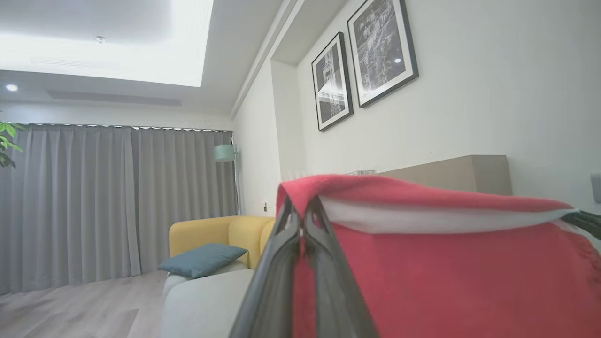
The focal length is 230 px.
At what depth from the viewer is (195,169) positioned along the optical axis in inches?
143.72

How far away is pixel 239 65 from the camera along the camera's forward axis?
2668 millimetres

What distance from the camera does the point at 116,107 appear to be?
10.660 ft

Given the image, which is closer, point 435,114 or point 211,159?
point 435,114

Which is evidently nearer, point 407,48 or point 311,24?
point 407,48

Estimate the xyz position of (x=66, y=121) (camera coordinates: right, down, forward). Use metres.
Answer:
(-3.153, -0.781, 2.955)

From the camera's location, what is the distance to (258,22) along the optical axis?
6.751 ft

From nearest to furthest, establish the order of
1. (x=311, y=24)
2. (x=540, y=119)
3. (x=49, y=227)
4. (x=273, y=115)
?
1. (x=540, y=119)
2. (x=311, y=24)
3. (x=273, y=115)
4. (x=49, y=227)

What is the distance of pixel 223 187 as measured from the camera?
3.804 metres

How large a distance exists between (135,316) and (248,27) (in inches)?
105.16

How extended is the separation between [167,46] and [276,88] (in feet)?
4.074

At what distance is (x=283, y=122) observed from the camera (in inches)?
86.26

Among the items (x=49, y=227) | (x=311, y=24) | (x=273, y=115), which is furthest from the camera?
(x=49, y=227)

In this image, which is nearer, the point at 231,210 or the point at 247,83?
the point at 247,83

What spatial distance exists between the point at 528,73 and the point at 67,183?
4.371 m

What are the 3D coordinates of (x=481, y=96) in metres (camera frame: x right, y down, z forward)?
(0.735, -0.340, 0.906)

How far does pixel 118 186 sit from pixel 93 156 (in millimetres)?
515

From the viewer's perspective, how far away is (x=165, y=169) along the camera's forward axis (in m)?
3.450

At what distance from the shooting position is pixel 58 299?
7.234ft

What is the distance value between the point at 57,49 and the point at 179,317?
2.953m

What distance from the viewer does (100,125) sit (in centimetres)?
312.9

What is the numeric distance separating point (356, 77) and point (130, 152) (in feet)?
10.890

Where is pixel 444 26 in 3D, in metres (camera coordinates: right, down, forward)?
(0.661, -0.701, 1.014)
